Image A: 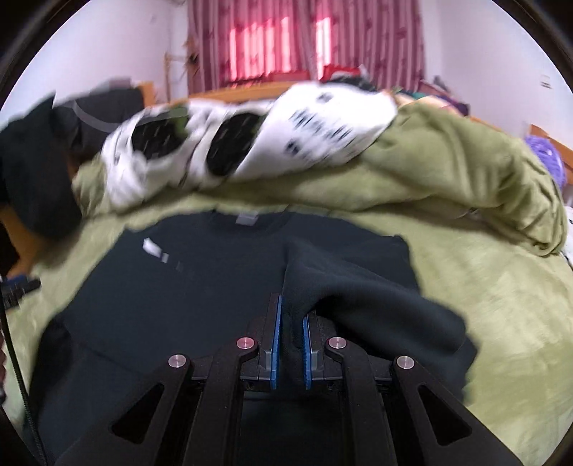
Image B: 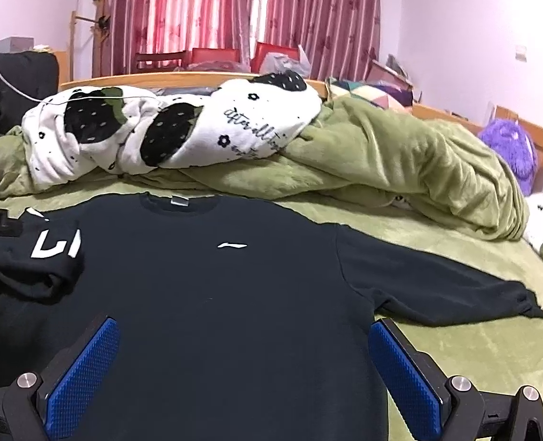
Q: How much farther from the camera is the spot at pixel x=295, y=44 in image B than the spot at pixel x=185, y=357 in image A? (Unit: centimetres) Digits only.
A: 198
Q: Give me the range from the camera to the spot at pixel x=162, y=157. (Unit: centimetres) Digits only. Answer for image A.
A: 39
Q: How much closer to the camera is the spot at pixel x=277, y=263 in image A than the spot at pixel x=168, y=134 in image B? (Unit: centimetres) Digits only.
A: 27
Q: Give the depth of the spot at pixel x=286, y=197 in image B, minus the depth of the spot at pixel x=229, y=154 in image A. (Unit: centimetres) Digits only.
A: 27
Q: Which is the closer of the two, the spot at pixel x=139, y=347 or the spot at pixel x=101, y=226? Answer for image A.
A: spot at pixel x=139, y=347
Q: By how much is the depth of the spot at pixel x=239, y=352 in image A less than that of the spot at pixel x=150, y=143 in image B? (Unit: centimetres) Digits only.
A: 52
